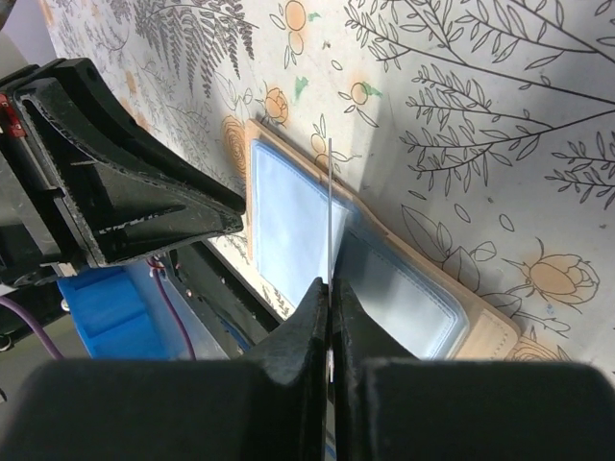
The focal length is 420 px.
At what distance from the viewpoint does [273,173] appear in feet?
0.666

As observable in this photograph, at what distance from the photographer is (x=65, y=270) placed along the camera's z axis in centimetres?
22.8

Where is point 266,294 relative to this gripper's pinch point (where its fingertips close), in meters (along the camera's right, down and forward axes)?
(-0.037, 0.026, 0.151)

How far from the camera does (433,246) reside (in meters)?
0.150

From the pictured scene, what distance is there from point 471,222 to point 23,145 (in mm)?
202

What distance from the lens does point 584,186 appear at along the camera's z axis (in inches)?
3.94

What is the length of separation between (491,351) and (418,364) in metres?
0.126

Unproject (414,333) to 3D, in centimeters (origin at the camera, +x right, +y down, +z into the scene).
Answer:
(4.4, 4.2, 16.5)

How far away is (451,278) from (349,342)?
0.248ft

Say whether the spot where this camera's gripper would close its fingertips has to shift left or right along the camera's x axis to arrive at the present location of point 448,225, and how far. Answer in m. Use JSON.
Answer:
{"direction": "right", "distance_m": 0.040}

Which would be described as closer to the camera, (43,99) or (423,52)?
(423,52)

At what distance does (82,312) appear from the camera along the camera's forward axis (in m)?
0.752

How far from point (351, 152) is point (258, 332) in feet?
0.724

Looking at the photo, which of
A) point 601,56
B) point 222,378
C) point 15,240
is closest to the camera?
point 222,378

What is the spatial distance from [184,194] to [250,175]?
0.131 ft

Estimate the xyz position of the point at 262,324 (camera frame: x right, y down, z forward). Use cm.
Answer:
(-3.5, 7.4, 33.1)

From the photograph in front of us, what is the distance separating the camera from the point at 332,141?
0.175 m

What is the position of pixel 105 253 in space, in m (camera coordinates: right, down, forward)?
(-0.112, 0.013, 0.238)

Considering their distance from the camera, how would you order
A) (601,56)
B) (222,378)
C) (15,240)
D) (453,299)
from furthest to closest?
(15,240)
(453,299)
(601,56)
(222,378)

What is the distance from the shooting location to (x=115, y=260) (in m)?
0.243

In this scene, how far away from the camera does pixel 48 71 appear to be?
0.707 ft

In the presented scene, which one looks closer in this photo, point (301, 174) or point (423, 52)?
point (423, 52)

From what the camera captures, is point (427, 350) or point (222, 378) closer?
point (222, 378)

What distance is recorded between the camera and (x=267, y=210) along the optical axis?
0.224m

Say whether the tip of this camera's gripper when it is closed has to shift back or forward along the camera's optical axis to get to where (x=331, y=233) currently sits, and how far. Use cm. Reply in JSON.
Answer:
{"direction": "forward", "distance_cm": 3.7}

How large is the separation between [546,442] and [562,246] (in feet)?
0.324

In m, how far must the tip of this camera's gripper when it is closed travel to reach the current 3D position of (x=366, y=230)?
0.033
